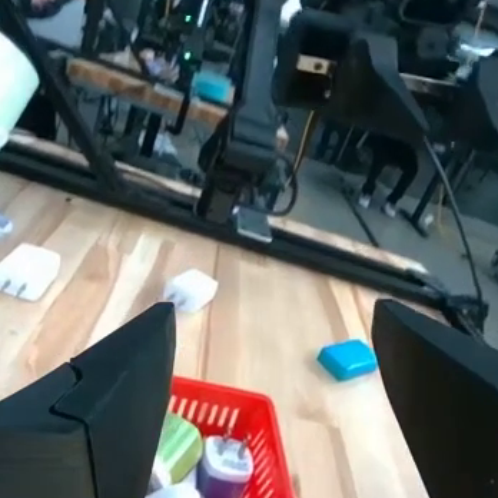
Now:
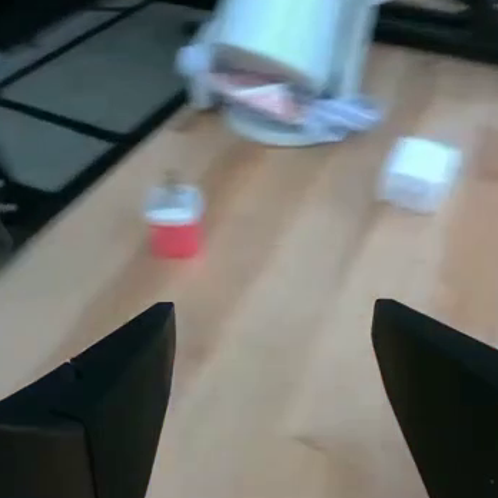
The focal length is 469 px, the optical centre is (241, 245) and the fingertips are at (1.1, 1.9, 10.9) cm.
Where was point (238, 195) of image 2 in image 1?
out of view
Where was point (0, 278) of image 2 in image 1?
out of view
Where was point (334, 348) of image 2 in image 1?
out of view
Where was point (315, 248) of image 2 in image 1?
out of view
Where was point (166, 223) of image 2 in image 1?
out of view
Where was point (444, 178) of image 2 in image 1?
[48, 274]
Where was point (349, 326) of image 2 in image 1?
out of view
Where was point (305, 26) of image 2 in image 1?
out of view
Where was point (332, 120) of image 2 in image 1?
out of view
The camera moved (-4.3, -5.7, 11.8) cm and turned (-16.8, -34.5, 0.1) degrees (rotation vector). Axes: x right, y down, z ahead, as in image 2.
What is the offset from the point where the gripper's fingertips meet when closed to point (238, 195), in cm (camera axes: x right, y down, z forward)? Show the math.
In image 1: out of view, so can't triangulate
Estimated depth: about 32.6 cm
Right of the camera = (x - centre x) * depth / focal length = (238 - 241) * 32.6 / 469 = -0.2 cm
Down from the camera = (y - centre y) * depth / focal length = (195 - 245) * 32.6 / 469 = -3.5 cm
Offset = (right, down, depth) - fingertips = (-0.2, -3.5, 32.6) - (1.1, 1.9, 10.9) = (-1.3, -5.4, 21.7) cm
If I closed now, would that point be between the fingertips? no
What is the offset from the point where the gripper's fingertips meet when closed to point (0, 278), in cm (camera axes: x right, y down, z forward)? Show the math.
In image 1: out of view, so can't triangulate
Estimated depth: about 27.6 cm
Right of the camera = (x - centre x) * depth / focal length = (0 - 241) * 27.6 / 469 = -14.2 cm
Down from the camera = (y - centre y) * depth / focal length = (278 - 245) * 27.6 / 469 = 1.9 cm
Offset = (right, down, depth) - fingertips = (-14.2, 1.9, 27.6) - (1.1, 1.9, 10.9) = (-15.3, 0.0, 16.7) cm
If I closed now, would that point be between the fingertips? no
